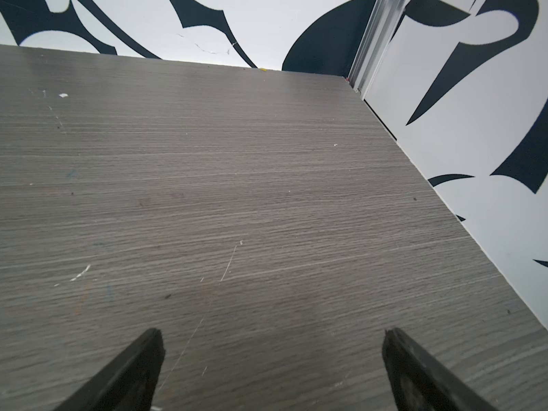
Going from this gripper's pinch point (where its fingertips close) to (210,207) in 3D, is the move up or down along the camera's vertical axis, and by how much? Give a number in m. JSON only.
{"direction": "up", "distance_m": 0.049}

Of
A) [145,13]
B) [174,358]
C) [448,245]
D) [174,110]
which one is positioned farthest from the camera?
[145,13]

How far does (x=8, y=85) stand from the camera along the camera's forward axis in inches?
9.86

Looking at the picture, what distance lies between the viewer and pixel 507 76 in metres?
0.25

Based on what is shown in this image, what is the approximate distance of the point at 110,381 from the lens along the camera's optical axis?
0.07 meters

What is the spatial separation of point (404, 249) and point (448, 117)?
0.22 meters

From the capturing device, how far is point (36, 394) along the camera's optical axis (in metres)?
0.11

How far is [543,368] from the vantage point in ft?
0.54

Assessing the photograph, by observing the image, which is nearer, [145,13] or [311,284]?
[311,284]

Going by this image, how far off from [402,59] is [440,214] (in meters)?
0.27

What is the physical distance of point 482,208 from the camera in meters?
0.28

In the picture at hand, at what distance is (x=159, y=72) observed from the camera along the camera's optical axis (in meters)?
0.32

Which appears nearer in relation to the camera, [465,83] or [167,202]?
[167,202]

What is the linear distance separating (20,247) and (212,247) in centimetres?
12.3

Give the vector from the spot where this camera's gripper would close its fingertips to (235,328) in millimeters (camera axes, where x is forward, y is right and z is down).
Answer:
(51, -24, 21)

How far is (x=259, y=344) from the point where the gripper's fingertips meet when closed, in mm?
56

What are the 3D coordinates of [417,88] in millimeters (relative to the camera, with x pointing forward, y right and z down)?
(354, 220, -168)

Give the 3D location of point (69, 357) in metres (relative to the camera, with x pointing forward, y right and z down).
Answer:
(0.122, -0.109, 0.076)

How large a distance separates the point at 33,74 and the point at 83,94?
6.8 centimetres

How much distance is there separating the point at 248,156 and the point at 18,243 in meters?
0.19

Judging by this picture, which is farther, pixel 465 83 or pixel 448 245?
pixel 465 83

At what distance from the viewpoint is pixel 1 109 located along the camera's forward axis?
227 millimetres

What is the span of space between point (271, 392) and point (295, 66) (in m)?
0.46

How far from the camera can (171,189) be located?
0.663ft

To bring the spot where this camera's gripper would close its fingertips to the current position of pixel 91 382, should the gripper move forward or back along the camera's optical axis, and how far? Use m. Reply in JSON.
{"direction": "back", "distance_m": 0.028}

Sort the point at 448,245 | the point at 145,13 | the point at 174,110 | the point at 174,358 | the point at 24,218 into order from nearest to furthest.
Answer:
the point at 174,358 < the point at 24,218 < the point at 448,245 < the point at 174,110 < the point at 145,13

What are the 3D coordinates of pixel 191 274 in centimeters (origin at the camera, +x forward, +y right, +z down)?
(16.0, -5.8, 4.5)
